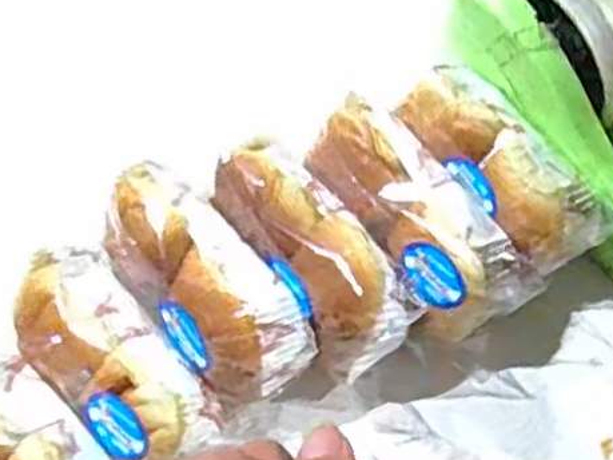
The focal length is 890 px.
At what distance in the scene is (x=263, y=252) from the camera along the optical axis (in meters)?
0.447

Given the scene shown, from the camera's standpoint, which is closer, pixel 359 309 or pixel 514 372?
pixel 359 309

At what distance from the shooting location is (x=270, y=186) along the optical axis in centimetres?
44.8

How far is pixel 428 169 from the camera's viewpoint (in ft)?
1.457

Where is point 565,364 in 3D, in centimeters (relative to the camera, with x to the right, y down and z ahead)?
(13.8, 7.2, 45.9)

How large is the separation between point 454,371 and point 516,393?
0.114ft

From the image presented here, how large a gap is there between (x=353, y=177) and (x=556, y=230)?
107mm

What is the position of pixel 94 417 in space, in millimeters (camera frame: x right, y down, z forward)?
(-99, 89, 433)

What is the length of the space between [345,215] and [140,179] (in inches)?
4.06

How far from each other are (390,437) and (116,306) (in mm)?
153

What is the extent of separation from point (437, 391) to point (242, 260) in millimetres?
125

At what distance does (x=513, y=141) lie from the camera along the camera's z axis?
43.3 centimetres

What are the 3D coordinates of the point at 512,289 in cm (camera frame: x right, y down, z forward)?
(10.3, 3.0, 43.7)

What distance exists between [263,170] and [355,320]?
0.294 ft

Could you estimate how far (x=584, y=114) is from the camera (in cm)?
42.7

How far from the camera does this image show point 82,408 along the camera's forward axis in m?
0.436

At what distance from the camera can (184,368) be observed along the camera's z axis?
43.2cm

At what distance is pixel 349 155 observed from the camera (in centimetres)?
45.9

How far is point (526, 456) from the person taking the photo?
17.41 inches
